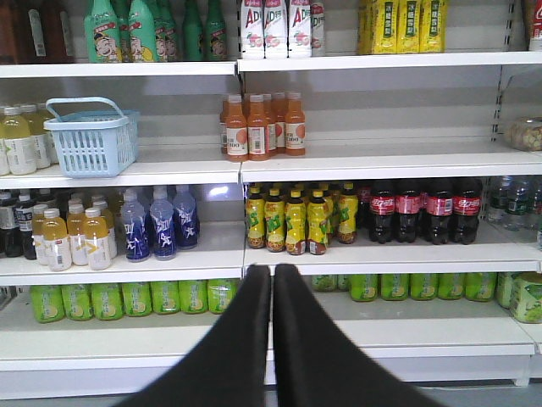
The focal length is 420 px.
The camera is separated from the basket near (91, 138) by 109 centimeters.
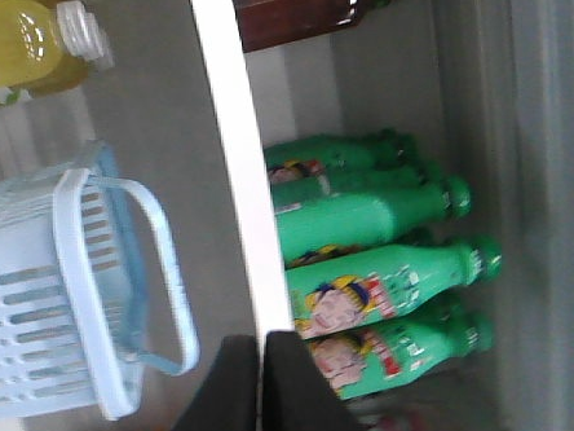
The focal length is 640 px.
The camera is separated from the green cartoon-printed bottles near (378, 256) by 58 centimeters.
